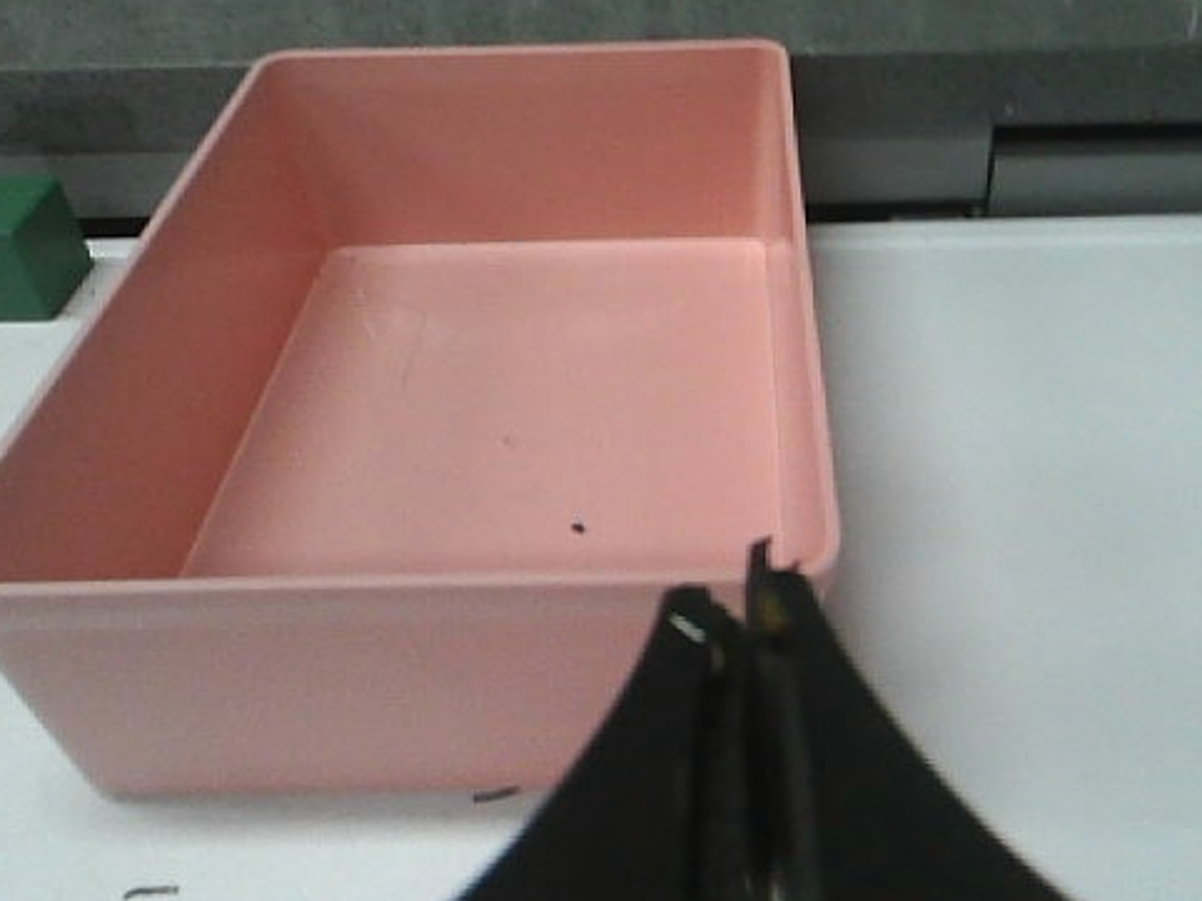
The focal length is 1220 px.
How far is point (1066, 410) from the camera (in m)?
0.509
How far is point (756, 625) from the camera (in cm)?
10.3
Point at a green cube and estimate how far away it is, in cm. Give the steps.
Location: (8, 255)
Opposite edges: (4, 178), (12, 318)
Apparent size = √((12 - 4)² + (318 - 178)²) = 140 px
Physical size ≈ 6.5 cm
Depth = focal length × physical size / apparent size = 1220 × 6.5 / 140 = 56.6 cm
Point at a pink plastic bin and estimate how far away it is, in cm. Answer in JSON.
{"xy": [445, 370], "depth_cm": 53.0}
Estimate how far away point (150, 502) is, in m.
0.423
